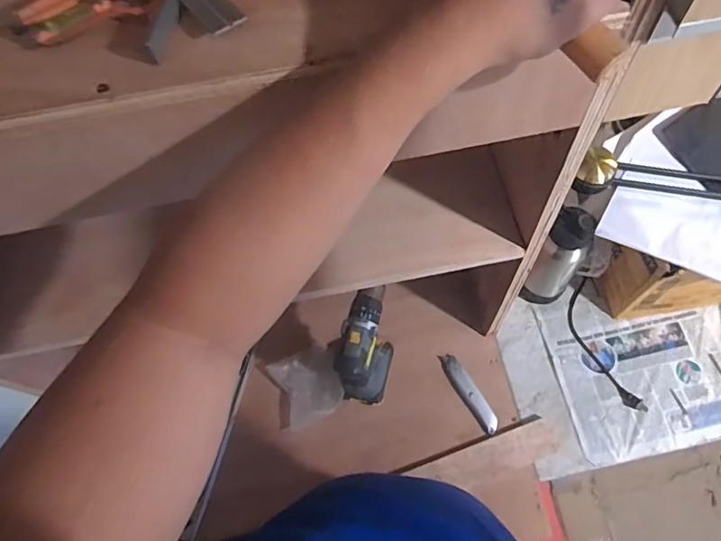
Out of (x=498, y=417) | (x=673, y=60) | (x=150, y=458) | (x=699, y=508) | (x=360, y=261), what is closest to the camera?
(x=150, y=458)

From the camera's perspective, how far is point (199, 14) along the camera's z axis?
332 millimetres

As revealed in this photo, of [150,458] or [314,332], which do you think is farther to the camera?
[314,332]

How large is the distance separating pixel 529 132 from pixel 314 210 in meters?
0.210

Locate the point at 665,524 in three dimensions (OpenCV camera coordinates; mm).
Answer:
(944, 786, 1515)

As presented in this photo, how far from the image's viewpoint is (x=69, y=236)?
27.08 inches

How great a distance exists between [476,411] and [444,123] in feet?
2.093

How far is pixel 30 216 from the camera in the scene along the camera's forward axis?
0.412 meters

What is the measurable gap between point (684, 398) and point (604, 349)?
15.6 cm

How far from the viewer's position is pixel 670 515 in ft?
4.976

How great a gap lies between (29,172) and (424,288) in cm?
74.4

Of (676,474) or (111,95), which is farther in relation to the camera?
(676,474)

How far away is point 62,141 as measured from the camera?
36.0 cm

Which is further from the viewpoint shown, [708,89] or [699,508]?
[699,508]

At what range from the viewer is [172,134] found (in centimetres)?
36.5

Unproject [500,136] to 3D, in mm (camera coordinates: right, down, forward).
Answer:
(114, -109, 409)

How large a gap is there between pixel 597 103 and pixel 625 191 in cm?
44.2

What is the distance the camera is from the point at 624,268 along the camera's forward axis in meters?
0.882

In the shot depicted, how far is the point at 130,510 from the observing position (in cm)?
26.4

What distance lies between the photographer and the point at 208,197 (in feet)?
1.049

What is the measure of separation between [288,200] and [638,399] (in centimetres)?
83.2

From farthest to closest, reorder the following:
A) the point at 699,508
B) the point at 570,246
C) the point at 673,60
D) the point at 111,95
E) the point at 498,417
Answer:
the point at 699,508, the point at 498,417, the point at 570,246, the point at 673,60, the point at 111,95

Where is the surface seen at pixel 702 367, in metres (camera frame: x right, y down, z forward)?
(0.623, 0.177, 0.887)
